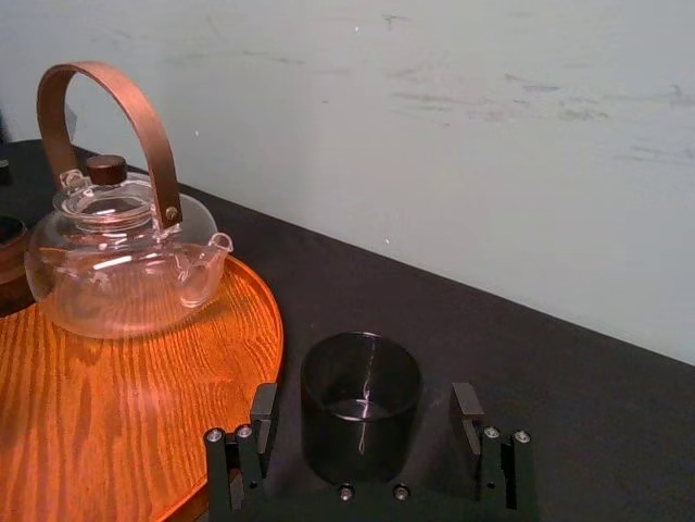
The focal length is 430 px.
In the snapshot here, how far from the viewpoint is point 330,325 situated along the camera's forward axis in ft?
1.178

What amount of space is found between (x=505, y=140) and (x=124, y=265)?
0.315 meters

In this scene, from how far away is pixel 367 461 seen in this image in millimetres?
224

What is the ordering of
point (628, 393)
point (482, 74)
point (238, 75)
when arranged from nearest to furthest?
point (628, 393) < point (482, 74) < point (238, 75)

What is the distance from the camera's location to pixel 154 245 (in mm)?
305

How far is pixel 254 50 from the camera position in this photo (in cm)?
46.2

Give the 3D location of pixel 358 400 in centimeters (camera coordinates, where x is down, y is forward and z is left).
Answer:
(8.8, 28.3, -0.6)

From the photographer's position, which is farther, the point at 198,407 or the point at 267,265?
the point at 267,265

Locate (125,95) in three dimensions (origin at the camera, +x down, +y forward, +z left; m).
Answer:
(-0.109, 0.269, 0.142)

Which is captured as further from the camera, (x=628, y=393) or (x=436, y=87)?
(x=436, y=87)

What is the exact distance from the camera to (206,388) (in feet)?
0.957

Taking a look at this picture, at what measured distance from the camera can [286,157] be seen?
0.498m

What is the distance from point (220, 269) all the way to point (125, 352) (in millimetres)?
94

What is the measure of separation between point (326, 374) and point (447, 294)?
0.183 metres

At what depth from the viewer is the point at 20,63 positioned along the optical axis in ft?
2.478

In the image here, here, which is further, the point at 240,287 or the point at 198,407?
the point at 240,287

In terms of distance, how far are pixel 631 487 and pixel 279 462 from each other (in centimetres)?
20.3

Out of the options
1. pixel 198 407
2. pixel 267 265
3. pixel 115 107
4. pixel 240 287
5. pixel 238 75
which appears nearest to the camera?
pixel 198 407

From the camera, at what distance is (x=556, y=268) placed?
378mm

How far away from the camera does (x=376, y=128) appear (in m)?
0.421

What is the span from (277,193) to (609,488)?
17.04 inches

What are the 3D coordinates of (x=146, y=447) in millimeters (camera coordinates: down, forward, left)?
(106, 250, 120)

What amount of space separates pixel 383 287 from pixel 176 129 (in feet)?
1.272
